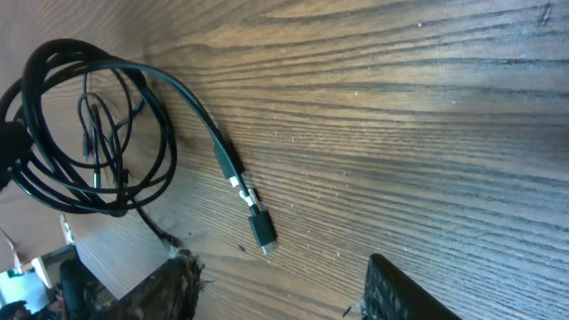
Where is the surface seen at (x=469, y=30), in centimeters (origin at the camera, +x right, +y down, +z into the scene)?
(6.3, -4.4, 10.7)

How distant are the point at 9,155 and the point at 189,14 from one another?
132 millimetres

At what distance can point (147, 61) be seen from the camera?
0.873ft

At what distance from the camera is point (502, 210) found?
0.12 meters

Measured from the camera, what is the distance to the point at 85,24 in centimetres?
33.3

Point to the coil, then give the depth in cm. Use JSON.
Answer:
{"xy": [81, 123], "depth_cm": 41.4}

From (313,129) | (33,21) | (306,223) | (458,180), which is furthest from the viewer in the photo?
(33,21)

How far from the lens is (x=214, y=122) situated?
0.23 m

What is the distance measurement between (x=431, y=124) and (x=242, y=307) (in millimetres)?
232

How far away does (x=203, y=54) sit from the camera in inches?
8.32

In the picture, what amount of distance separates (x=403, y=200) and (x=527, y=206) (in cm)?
4.6

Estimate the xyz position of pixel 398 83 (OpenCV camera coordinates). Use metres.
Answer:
(0.046, -0.031, 0.130)

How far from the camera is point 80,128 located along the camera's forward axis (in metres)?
0.46

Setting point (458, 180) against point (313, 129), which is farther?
point (313, 129)

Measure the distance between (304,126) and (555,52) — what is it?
0.10m

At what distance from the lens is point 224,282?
29.2 cm

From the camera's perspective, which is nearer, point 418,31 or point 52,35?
point 418,31

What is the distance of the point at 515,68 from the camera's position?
0.334 ft

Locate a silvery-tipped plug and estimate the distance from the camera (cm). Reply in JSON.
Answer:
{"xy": [261, 234], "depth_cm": 21.8}
